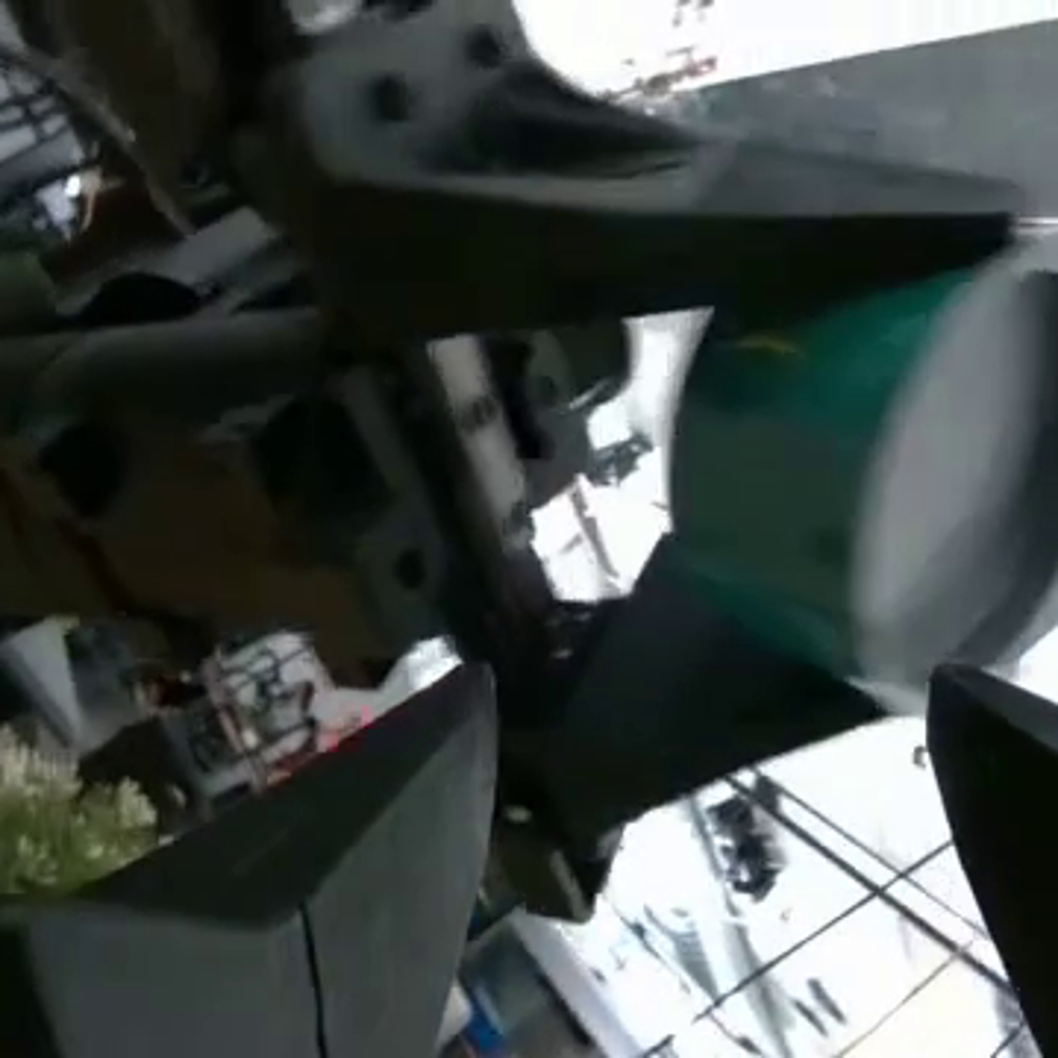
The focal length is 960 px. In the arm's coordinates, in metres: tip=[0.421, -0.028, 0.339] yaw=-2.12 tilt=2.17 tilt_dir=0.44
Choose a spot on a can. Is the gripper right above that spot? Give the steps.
Can: at (880, 471)
Spot straight below the gripper: (727, 699)
Error right in the image ≈ -0.006 m (measured parallel to the ground, though from here the point appears right of the landing spot)
Error up in the image ≈ -0.015 m (measured parallel to the ground, though from here the point appears above the landing spot)
Image right, in the arm's axes = (cos(yaw), sin(yaw)) = (cos(-2.12), sin(-2.12)) = (-0.522, -0.853)
Image up, in the arm's axes = (-sin(yaw), cos(yaw)) = (0.853, -0.522)
Move = error right · image right + error up · image up = -0.006 · (-0.522, -0.853) + (-0.015) · (0.853, -0.522) = (-0.010, 0.013) m
New position = tip + move = (0.421, -0.028) + (-0.010, 0.013) = (0.411, -0.015) m
Length of the move = √((-0.010)² + 0.013²) = 0.016 m
Lined up (within 0.02 m)? 0.016 < 0.02, so yes
